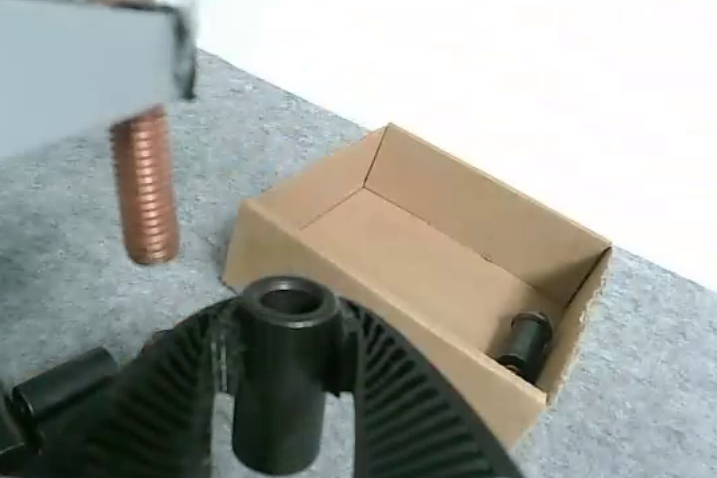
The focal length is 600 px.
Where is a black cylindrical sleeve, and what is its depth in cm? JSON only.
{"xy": [279, 350], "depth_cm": 10.8}
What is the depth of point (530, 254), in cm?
35.8
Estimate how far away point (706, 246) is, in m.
0.412
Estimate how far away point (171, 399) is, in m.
0.092
